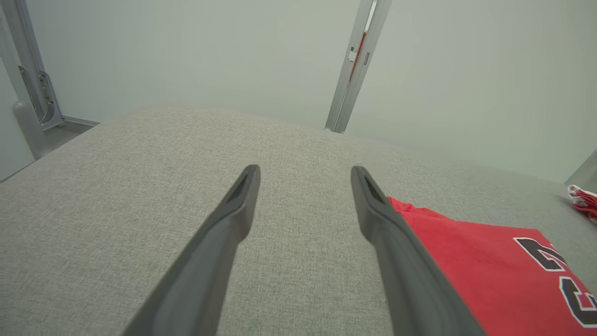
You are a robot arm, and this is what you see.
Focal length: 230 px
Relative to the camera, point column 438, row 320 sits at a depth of 5.0cm.
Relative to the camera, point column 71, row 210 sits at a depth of 20.5cm.
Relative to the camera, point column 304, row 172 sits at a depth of 31.3cm.
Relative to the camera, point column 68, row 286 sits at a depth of 15.6cm.
